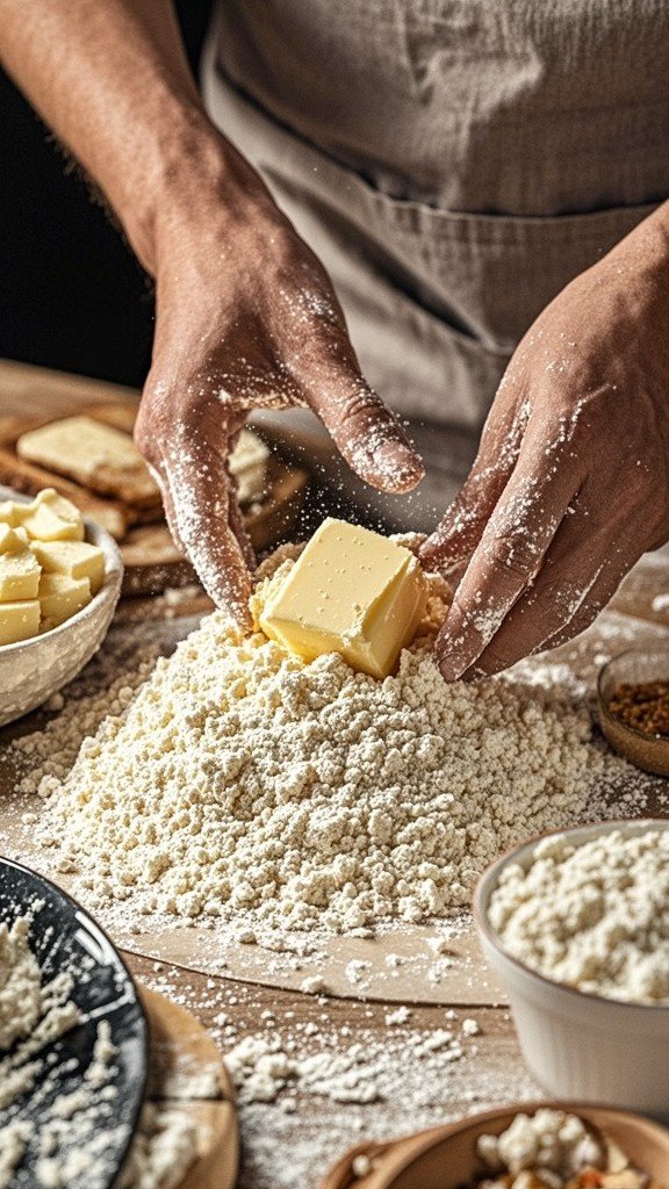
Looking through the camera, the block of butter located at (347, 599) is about 85.0 centimeters away.
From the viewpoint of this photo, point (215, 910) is 80.8 centimeters away.
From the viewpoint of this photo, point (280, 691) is 84.0 centimeters away.
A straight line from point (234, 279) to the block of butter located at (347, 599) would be 17.7 centimeters long.
